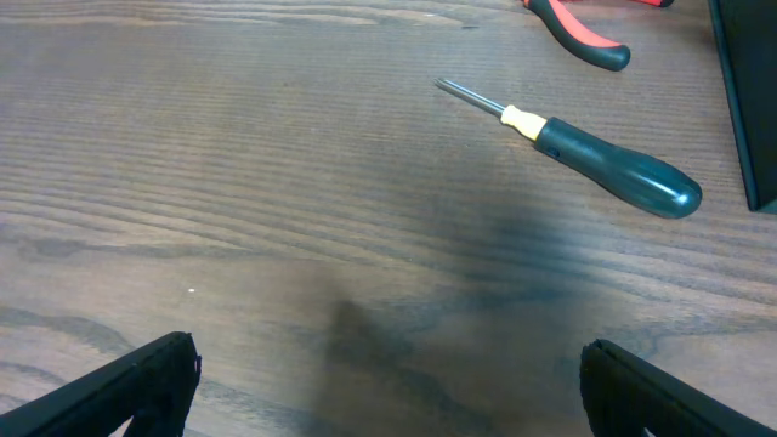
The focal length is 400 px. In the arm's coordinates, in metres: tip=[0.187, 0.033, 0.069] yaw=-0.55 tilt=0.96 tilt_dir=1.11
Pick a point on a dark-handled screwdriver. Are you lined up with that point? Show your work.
Dark-handled screwdriver: at (633, 175)
Going straight down, the gripper lands at: (413, 391)
Gap right in the picture ~ 0.105 m
Gap up in the picture ~ 0.089 m
Picture right, in the arm's axes = (cos(yaw), sin(yaw)) = (cos(-0.55), sin(-0.55)) = (0.853, -0.523)
Picture up, in the arm's axes = (-sin(yaw), cos(yaw)) = (0.523, 0.853)
Move = gap right * picture right + gap up * picture up = 0.105 * (0.853, -0.523) + 0.089 * (0.523, 0.853) = (0.136, 0.021) m
New position = tip + move = (0.187, 0.033) + (0.136, 0.021) = (0.323, 0.054) m
Length of the move = sqrt(0.136**2 + 0.021**2) = 0.138 m
Lined up (within 0.02 m)? 0.138 >= 0.02, so no
